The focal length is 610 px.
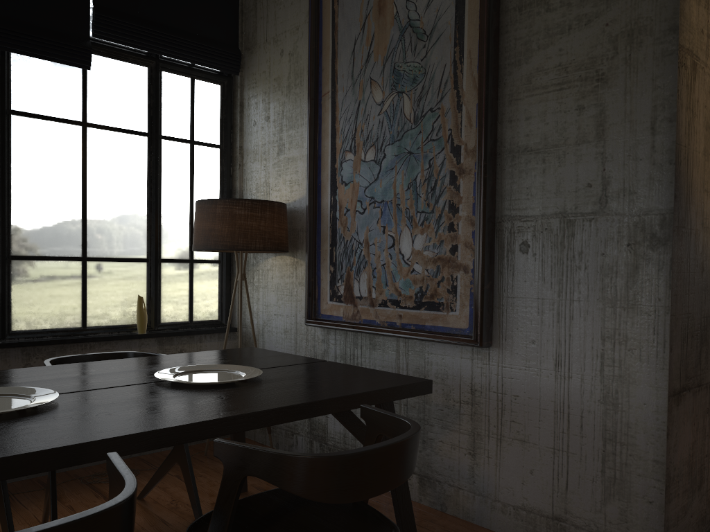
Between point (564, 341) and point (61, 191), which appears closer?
point (564, 341)

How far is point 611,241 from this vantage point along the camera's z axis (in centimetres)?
314

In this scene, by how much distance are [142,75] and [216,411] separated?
3.65m

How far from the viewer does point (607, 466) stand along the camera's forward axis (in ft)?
10.4

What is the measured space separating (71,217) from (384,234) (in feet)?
7.92

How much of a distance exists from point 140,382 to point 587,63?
279 centimetres

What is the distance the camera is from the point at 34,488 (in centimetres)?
426

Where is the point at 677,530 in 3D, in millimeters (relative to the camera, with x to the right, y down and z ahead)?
(1622, 1232, 3095)

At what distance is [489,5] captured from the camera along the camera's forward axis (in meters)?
3.52

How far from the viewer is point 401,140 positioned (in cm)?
410

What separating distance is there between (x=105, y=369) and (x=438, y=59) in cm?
270

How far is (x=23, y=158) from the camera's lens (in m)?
4.44

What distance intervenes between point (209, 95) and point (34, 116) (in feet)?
4.93

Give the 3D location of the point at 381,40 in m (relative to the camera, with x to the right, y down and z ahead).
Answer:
(0.18, -1.69, 4.22)

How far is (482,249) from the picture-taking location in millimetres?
3563

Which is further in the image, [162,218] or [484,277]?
[162,218]

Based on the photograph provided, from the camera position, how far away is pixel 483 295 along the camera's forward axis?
3.57 m

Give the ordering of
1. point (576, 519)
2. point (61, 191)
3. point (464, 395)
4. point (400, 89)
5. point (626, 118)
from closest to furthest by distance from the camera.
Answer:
point (626, 118) < point (576, 519) < point (464, 395) < point (400, 89) < point (61, 191)

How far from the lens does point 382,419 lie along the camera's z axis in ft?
8.06

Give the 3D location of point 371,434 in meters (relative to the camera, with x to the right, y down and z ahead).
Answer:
(0.07, 0.61, 2.52)

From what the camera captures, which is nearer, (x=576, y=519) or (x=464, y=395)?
(x=576, y=519)

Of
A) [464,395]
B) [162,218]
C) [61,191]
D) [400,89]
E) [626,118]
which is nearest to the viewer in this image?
[626,118]

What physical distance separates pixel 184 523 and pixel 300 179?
2.69m
